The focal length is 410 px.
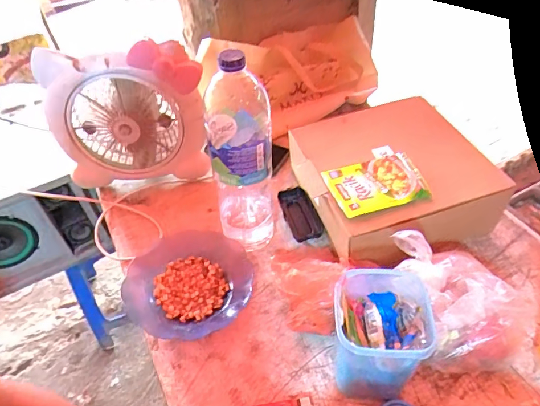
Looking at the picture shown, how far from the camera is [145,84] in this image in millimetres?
662

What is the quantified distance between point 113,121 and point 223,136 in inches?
8.51

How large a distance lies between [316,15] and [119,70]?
0.551 m

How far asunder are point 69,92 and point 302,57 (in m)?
0.530

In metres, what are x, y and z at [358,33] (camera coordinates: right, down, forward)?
(0.218, -0.419, 1.017)

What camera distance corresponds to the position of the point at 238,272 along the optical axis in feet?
2.146

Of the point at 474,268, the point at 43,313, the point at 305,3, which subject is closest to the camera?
the point at 474,268

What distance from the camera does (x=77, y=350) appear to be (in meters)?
1.484

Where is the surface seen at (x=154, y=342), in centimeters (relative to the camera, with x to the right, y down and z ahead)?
(-15.9, 19.1, 56.1)

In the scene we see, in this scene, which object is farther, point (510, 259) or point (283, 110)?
point (283, 110)

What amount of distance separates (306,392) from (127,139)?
0.491 meters

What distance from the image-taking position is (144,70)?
25.36 inches

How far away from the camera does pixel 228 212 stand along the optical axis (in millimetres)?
683

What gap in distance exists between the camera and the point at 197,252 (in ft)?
2.171

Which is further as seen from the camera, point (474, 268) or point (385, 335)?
point (474, 268)

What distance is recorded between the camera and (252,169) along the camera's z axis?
54.3cm

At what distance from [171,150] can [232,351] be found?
1.270 feet

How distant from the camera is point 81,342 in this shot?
4.936 feet

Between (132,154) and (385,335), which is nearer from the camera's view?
(385,335)

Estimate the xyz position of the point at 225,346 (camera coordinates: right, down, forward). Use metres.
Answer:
(-0.061, 0.197, 0.563)

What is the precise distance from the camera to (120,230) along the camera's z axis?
71.9cm

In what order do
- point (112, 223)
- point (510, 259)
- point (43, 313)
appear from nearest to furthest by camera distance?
point (510, 259) → point (112, 223) → point (43, 313)

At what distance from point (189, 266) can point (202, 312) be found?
0.281 feet
